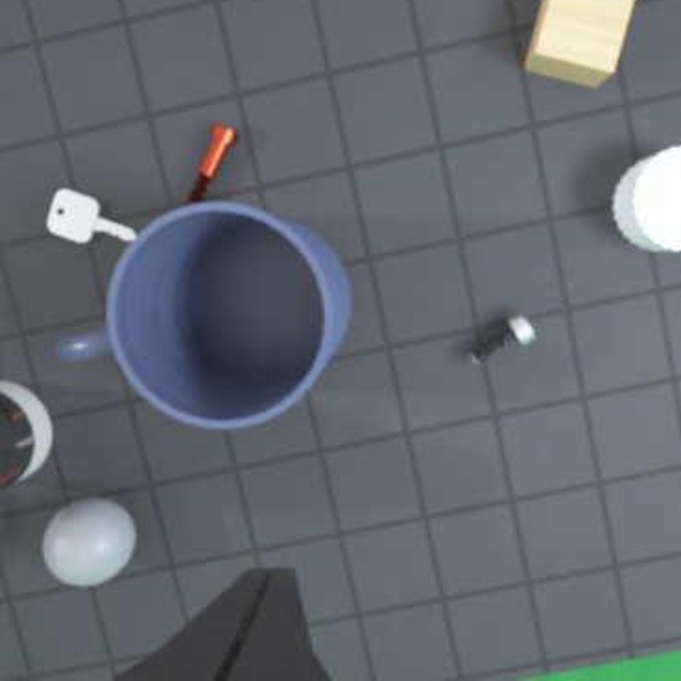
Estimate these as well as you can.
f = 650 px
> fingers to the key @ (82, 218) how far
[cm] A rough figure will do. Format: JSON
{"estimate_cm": 22}
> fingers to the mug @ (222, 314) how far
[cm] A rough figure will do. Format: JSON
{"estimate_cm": 17}
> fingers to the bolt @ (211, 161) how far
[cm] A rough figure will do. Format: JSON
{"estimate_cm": 20}
